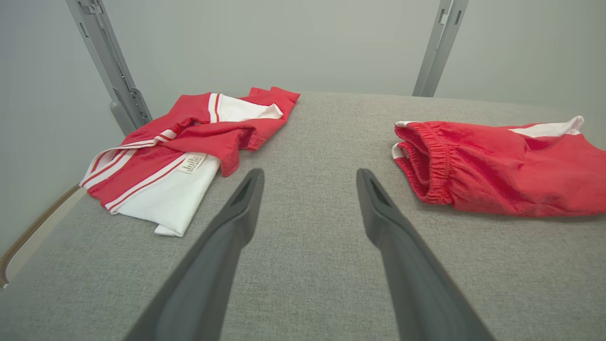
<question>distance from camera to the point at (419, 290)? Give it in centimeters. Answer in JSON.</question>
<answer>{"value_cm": 5.7}</answer>
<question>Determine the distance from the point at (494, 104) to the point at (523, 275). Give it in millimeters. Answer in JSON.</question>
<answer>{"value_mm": 394}</answer>
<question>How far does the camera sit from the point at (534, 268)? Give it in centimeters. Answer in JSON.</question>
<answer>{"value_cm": 19.5}</answer>
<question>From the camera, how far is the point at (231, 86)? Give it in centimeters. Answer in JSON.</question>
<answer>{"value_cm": 79.3}</answer>
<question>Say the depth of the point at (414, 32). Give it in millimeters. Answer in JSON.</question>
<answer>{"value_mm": 660}</answer>
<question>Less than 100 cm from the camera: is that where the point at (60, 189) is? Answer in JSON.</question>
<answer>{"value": true}</answer>
